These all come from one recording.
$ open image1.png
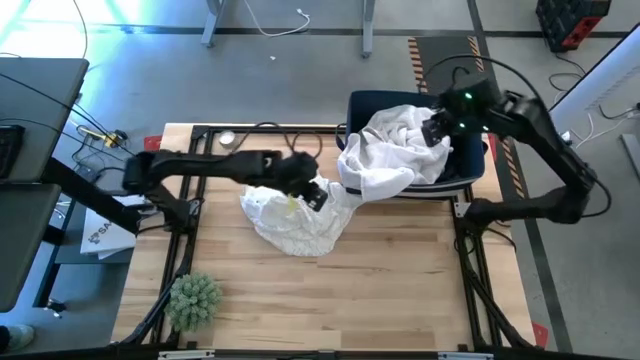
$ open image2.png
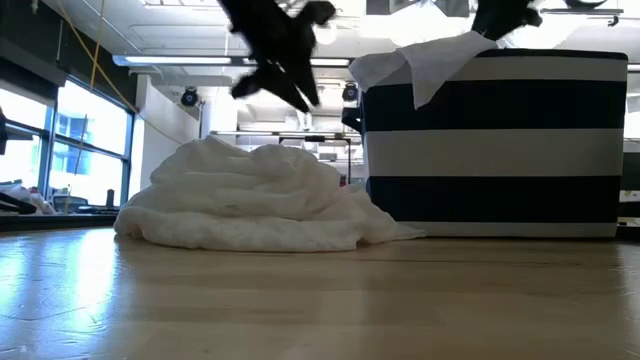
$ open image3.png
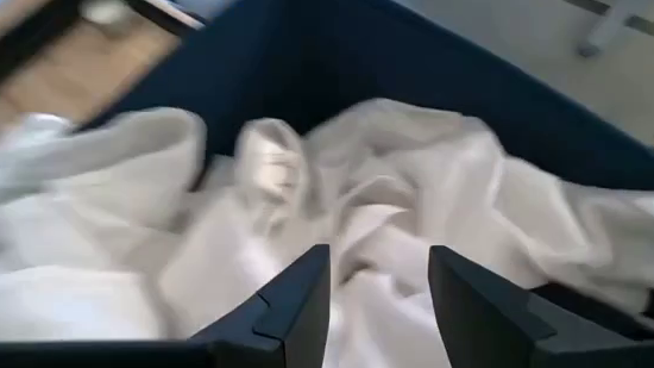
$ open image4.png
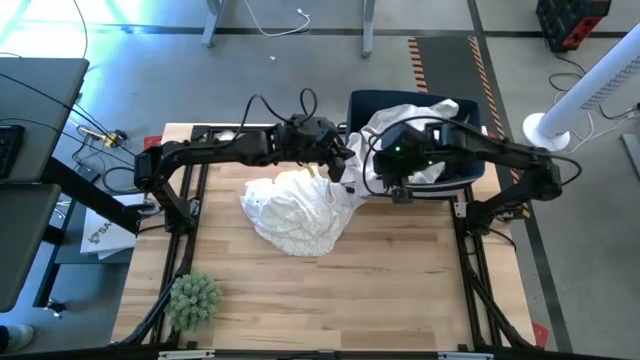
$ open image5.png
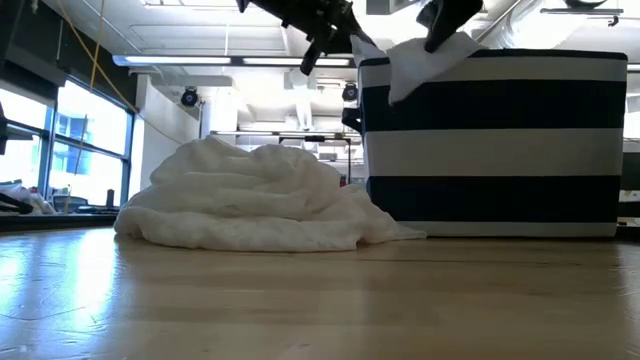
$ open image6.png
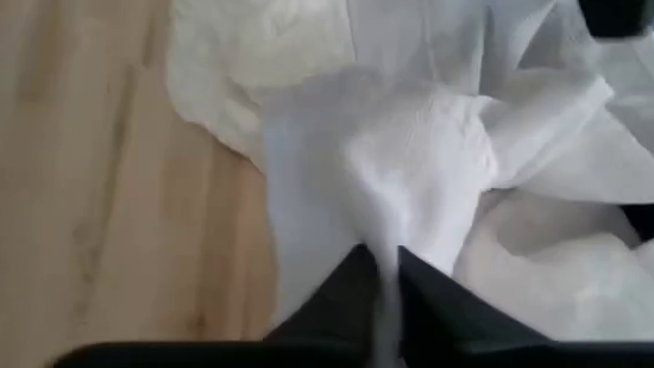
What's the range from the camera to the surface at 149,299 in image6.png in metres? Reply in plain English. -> About 0.33m.
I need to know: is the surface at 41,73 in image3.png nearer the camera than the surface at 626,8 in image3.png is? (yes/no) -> Yes.
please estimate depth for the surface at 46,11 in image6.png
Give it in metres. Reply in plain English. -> It's about 0.37m away.
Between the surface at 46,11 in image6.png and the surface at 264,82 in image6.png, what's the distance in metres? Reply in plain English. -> Just about 0.24m.
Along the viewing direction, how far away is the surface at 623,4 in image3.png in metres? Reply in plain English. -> 1.51m from the camera.
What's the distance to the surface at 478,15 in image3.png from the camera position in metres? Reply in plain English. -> Looks like 1.64m.
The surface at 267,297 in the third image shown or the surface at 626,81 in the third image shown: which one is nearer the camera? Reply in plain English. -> The surface at 267,297 in the third image shown, by the look of it.
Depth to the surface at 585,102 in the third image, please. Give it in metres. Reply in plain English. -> I'd say 1.41m.
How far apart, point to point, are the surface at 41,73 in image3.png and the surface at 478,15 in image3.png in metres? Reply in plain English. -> Close to 1.60m.
